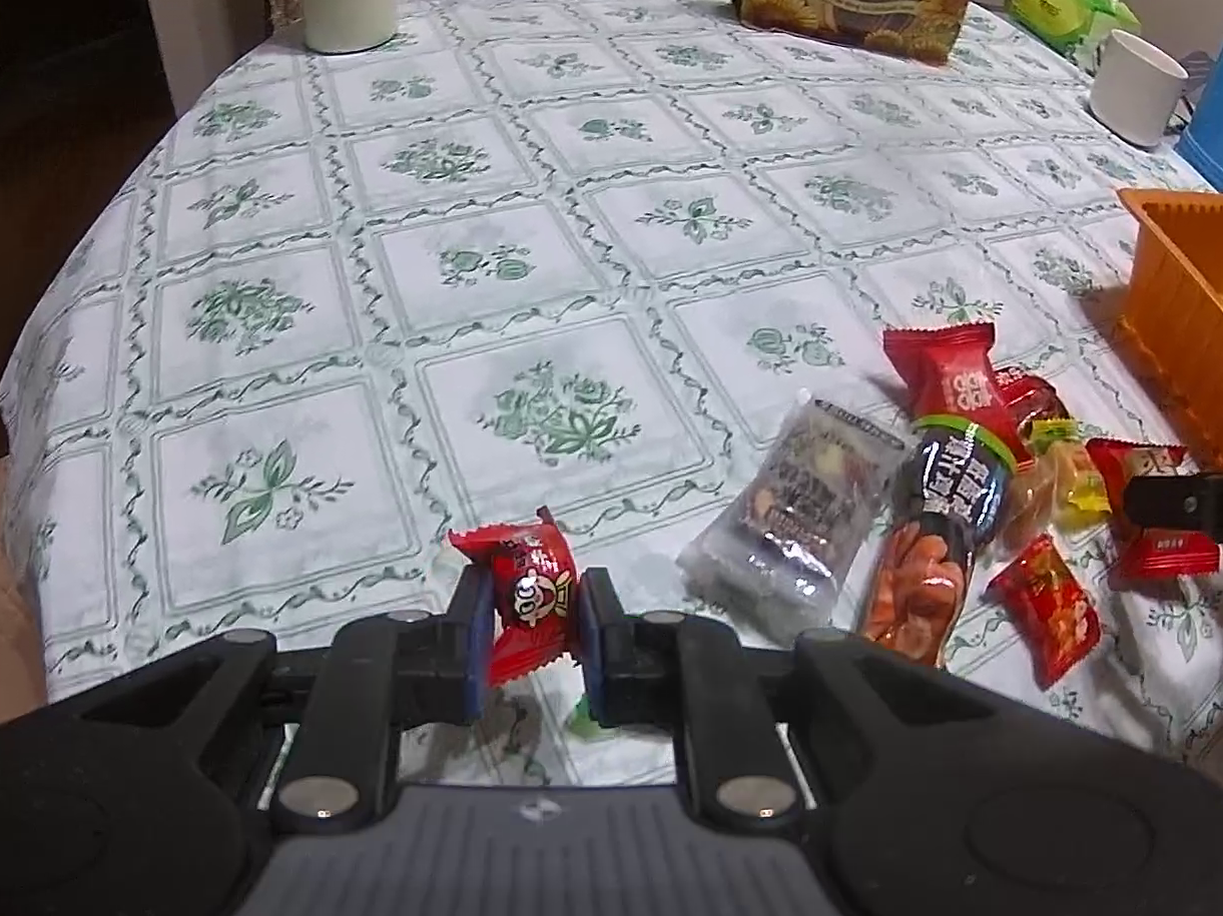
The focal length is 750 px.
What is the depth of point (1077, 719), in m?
0.182
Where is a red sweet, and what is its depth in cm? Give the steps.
Pixel: (527, 556)
Edge pixels: (503, 524), (544, 664)
Size in pixels = sqrt((544 - 503)**2 + (664 - 524)**2) = 146 px
Physical size ~ 3.0 cm
Distance from the camera = focal length * physical size / size in pixels = 750 * 3.0 / 146 = 15.4 cm
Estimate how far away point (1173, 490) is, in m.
0.186
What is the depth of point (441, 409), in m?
0.260
